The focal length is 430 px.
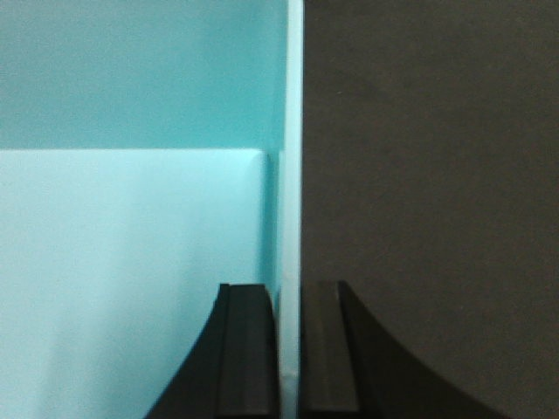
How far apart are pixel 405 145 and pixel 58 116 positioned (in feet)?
1.512

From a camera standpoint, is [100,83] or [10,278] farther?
[100,83]

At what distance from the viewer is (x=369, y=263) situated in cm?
49.9

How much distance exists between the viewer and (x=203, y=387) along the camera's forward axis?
0.248 ft

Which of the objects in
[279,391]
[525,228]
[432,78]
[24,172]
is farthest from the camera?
[432,78]

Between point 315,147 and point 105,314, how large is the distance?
438 mm

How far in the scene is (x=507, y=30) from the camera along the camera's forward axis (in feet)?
2.429

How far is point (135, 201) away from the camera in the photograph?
0.224 m

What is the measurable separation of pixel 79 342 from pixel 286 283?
134mm

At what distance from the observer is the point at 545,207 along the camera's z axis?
539mm

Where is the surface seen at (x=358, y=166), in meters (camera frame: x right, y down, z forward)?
(0.104, -0.038, 0.580)

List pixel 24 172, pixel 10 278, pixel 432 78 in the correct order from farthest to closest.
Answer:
pixel 432 78 → pixel 24 172 → pixel 10 278

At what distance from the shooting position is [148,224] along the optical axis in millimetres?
216

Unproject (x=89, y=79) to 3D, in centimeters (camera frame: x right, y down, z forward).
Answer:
(-10.6, -6.4, 24.2)

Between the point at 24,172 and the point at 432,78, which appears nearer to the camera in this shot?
the point at 24,172

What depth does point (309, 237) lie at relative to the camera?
1.706 ft

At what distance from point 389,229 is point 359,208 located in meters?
0.044

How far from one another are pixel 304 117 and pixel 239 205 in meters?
0.429

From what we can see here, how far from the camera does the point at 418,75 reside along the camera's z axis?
2.240 ft

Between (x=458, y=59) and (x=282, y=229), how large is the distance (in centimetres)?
68.3

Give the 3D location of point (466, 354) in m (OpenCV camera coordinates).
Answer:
(0.186, 0.161, 0.440)

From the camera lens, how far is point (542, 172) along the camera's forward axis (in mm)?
570

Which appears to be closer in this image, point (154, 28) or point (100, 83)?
point (154, 28)
